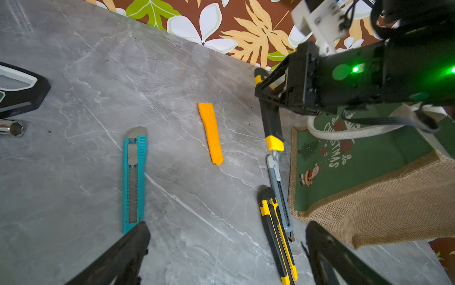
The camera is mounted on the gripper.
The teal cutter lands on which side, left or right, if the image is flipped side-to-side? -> Right
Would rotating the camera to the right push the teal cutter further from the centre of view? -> Yes
